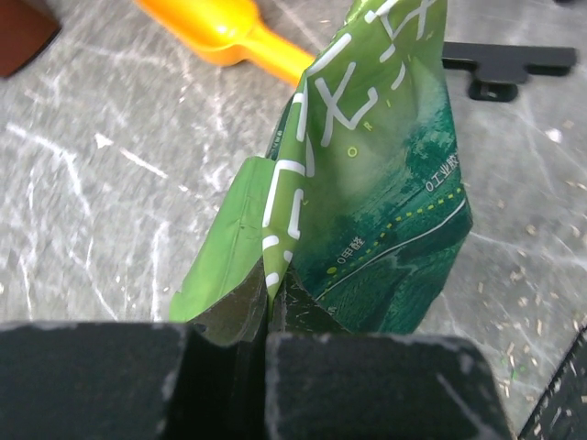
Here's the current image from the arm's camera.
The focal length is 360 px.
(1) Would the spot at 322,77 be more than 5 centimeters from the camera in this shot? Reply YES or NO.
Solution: YES
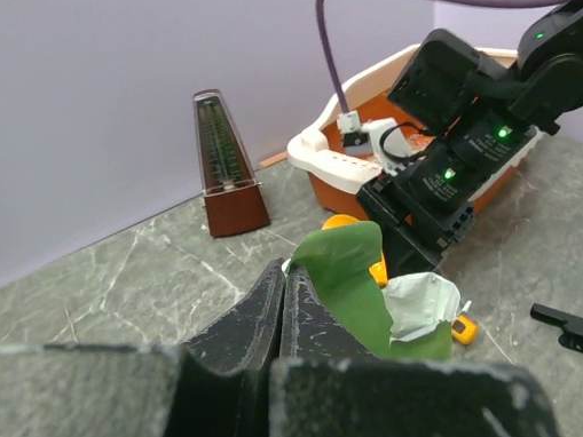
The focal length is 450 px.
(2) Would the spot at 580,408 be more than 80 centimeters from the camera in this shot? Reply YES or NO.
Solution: NO
